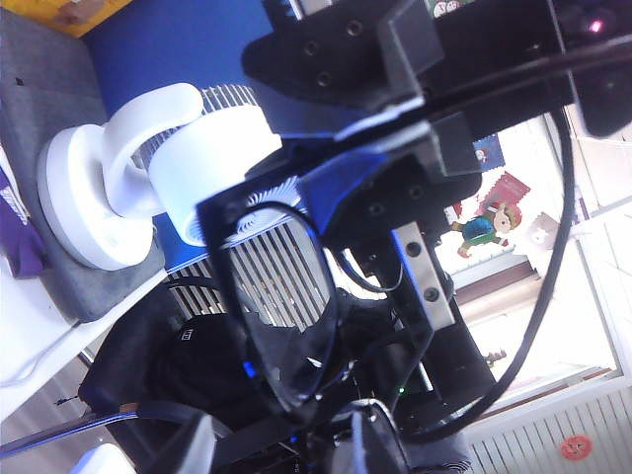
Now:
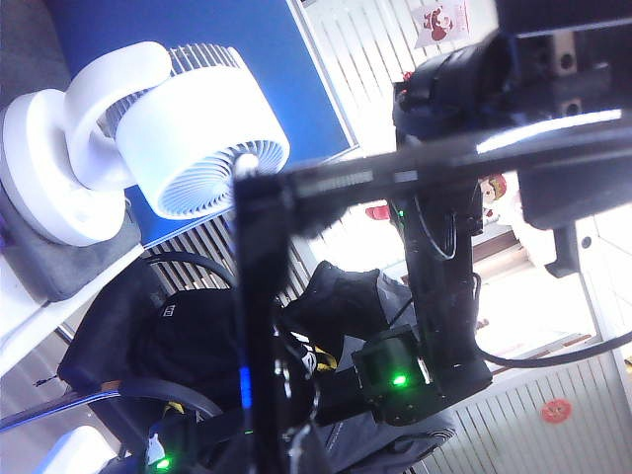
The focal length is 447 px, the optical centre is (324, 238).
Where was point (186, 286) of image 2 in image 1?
[202, 311]
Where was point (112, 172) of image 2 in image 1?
[142, 201]
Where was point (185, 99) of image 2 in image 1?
[214, 135]
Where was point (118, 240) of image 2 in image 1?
[144, 265]
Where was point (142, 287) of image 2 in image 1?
[161, 311]
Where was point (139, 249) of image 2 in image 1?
[163, 273]
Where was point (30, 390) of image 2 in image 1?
[48, 411]
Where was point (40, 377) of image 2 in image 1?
[60, 398]
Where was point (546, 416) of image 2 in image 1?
[566, 453]
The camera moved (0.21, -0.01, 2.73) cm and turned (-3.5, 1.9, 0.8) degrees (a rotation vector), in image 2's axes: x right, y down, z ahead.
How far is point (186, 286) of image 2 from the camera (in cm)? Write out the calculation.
Match in image 1: (202, 311)
Lens distortion: small
Corrected for the turn = (202, 311) rotated by (3.5, -1.9, -0.8) degrees = (188, 286)
Parallax in x = 188 − 186 = 2 px, too small to triangulate
Depth ≈ 148.3 cm
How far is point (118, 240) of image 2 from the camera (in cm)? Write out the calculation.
Match in image 1: (144, 265)
Lens distortion: small
Corrected for the turn = (144, 265) rotated by (3.5, -1.9, -0.8) degrees = (127, 240)
Parallax in x = 127 − 118 = 9 px, too small to triangulate
Depth ≈ 71.0 cm
